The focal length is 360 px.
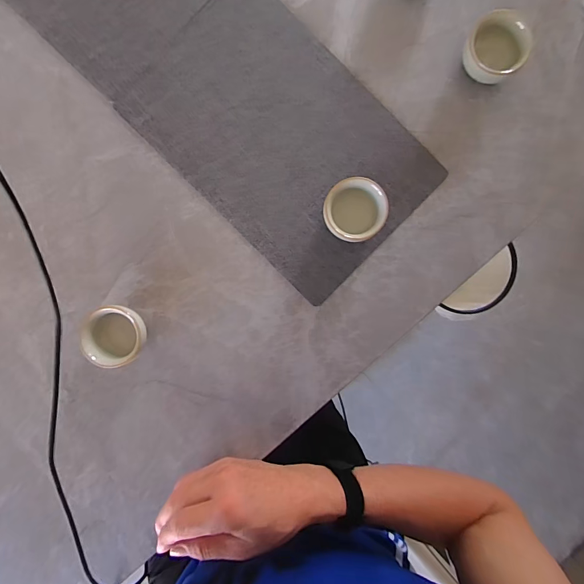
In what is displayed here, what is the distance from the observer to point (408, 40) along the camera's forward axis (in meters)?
0.376

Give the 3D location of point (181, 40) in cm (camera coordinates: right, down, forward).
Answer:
(-11.4, -25.9, 37.3)

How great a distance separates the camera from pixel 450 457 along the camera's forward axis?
1168 millimetres

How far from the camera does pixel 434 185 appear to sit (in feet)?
1.248

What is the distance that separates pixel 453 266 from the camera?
38.9cm

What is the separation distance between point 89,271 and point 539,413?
1.316 metres

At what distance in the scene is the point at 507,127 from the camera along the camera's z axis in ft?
1.242

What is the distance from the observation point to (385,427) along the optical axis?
1.189 m

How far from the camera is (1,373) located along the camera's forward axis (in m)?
0.388

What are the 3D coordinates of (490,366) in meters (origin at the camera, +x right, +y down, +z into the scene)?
(0.648, 0.245, 1.184)

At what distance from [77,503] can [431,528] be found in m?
0.382

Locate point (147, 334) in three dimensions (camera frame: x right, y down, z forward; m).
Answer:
(-0.153, 0.045, 0.386)

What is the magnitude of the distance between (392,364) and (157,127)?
101.5cm

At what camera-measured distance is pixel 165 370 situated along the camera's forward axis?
38.9 cm

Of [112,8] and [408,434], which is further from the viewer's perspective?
[408,434]

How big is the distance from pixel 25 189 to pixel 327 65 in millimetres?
340

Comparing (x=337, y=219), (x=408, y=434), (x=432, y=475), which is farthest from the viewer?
(x=408, y=434)

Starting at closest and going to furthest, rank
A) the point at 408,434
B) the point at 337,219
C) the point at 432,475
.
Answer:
the point at 337,219, the point at 432,475, the point at 408,434

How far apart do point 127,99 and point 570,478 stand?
1.569 meters

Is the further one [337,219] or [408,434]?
[408,434]

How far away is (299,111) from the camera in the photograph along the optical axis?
375mm

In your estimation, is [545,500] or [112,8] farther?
[545,500]

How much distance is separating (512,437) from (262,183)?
4.070ft
